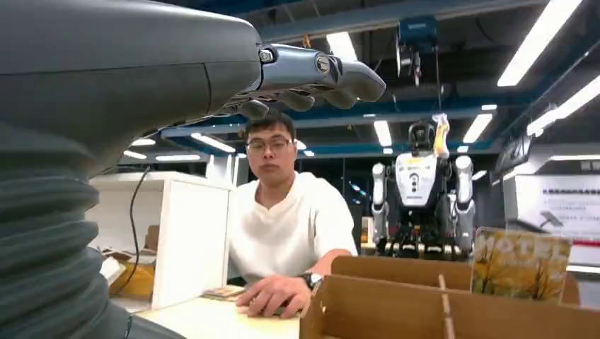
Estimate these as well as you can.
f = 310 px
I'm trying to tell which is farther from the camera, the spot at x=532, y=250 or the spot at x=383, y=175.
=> the spot at x=383, y=175
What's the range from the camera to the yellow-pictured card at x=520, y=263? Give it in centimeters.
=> about 20 centimetres
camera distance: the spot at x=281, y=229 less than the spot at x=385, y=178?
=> yes
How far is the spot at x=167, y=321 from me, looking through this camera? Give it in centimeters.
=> about 48 centimetres
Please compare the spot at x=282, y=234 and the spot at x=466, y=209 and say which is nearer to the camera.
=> the spot at x=282, y=234
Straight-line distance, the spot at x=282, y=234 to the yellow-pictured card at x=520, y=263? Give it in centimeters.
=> about 83 centimetres
